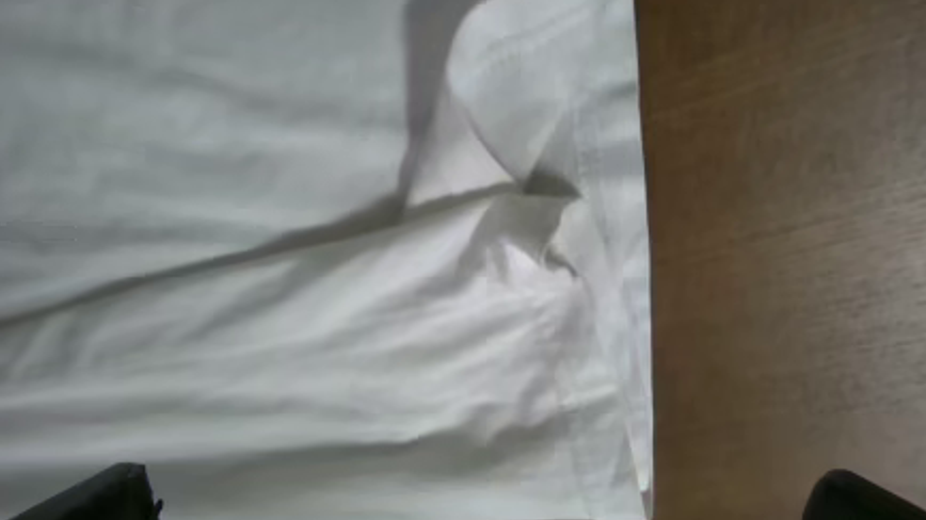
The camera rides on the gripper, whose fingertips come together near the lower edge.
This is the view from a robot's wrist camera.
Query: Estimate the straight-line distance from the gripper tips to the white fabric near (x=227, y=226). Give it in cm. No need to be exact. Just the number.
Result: 17
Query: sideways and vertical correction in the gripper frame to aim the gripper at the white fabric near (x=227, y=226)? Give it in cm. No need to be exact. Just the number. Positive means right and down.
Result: (-9, 2)
